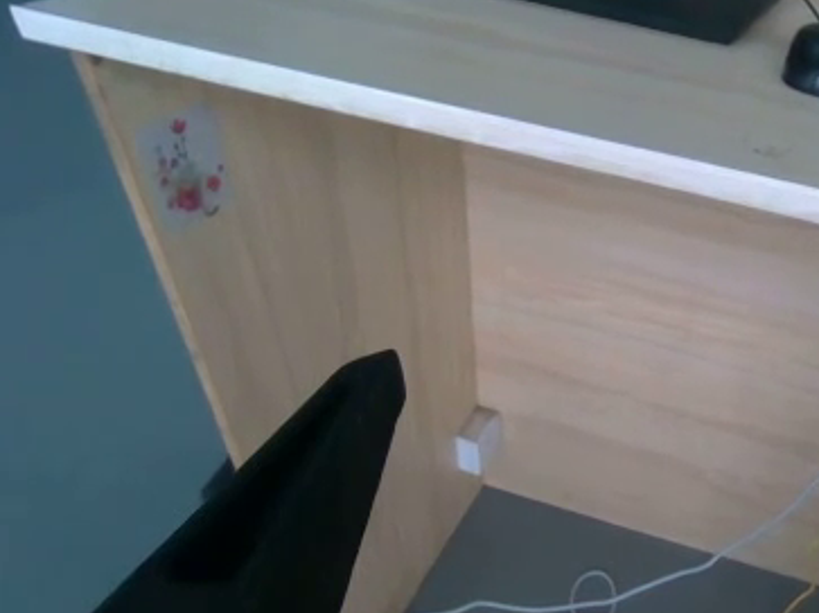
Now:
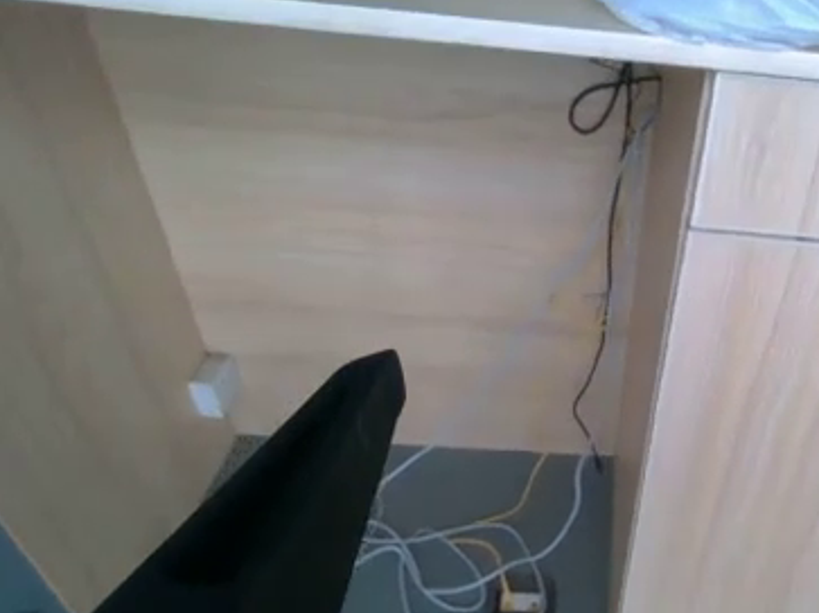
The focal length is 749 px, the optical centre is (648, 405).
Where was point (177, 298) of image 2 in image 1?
[466, 354]
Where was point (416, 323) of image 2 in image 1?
[699, 423]
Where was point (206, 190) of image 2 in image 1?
[527, 256]
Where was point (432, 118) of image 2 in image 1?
[797, 224]
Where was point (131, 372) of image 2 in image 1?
[413, 430]
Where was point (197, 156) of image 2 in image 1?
[529, 222]
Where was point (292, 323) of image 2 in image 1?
[569, 397]
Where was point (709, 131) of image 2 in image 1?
out of view
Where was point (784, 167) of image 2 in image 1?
out of view
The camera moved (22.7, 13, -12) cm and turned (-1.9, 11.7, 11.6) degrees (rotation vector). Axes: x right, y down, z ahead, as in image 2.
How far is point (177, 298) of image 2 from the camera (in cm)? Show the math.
Same point in image 1: (466, 354)
Lens distortion: too large to triangulate
Estimated depth ≈ 110.0 cm
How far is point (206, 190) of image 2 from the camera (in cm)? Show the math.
Same point in image 1: (527, 256)
Lens distortion: too large to triangulate
Estimated depth ≈ 100.7 cm
